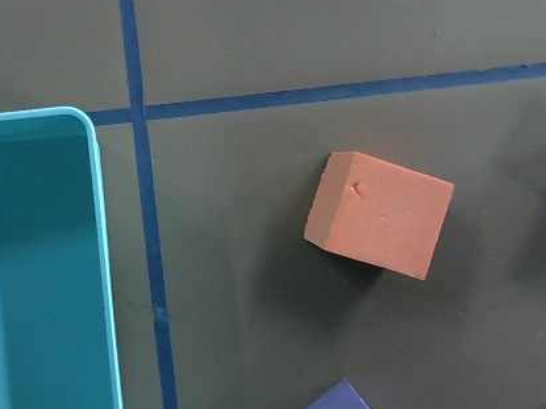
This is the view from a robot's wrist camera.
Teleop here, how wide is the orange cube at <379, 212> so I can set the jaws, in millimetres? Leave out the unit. 77
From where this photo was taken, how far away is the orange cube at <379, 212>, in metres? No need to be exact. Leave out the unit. 0.36
